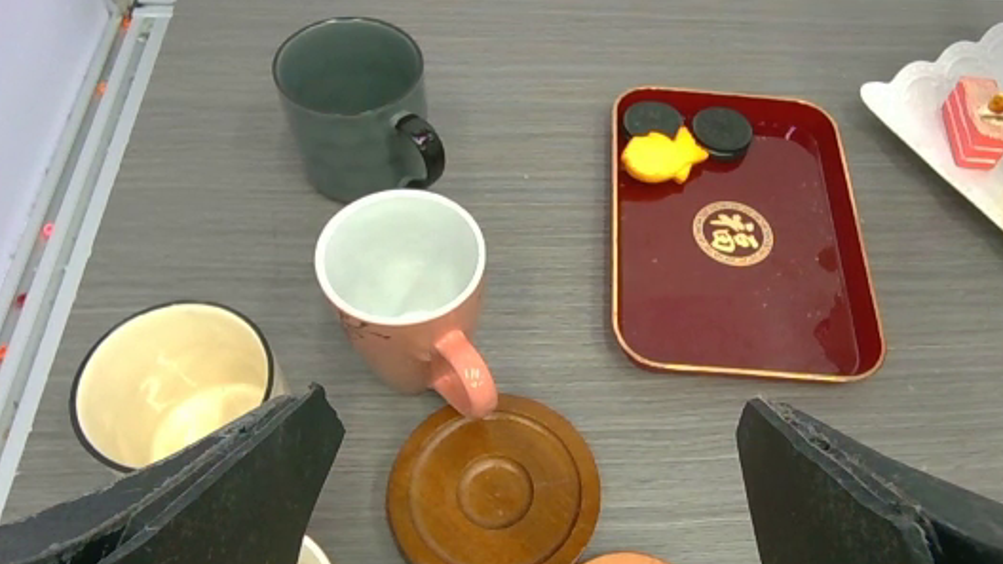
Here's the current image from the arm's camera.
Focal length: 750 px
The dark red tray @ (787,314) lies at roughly forty-eight centimetres from the camera.
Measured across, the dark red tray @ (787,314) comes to seventeen centimetres.
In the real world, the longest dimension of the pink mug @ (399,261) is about eleven centimetres.
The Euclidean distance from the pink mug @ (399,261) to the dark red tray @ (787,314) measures twenty-four centimetres.
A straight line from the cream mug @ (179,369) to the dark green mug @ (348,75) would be twenty-three centimetres long.
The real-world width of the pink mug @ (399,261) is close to seven centimetres.
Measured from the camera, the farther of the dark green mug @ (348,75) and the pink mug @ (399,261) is the dark green mug.
